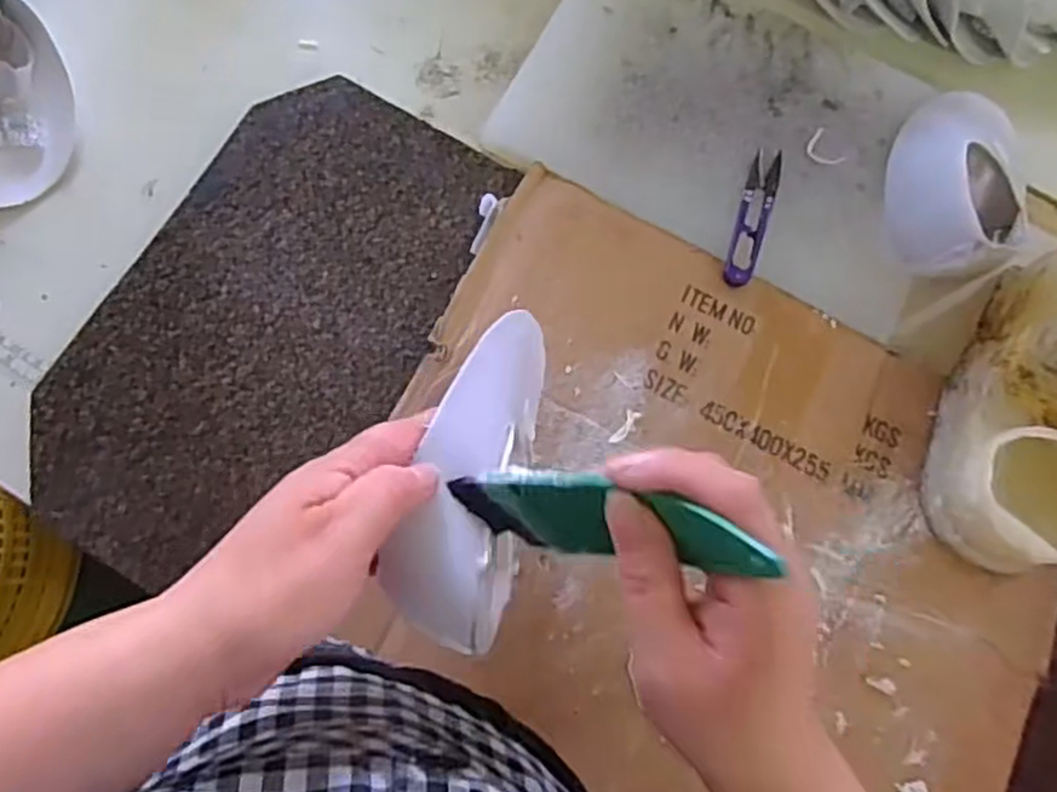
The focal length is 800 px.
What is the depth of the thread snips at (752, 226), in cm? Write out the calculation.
Endpoints: (771, 151), (735, 288)
True size ≈ 9.4 cm
Apparent size = √((771 − 735)² + (288 − 151)²) = 142 px
Depth = focal length × true size ÷ apparent size = 800 × 9.4 ÷ 142 = 53.0 cm
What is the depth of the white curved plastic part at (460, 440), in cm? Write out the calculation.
Endpoints: (536, 320), (423, 633)
True size ≈ 15.3 cm
Apparent size = √((536 − 423)² + (633 − 320)²) = 333 px
Depth = focal length × true size ÷ apparent size = 800 × 15.3 ÷ 333 = 36.8 cm
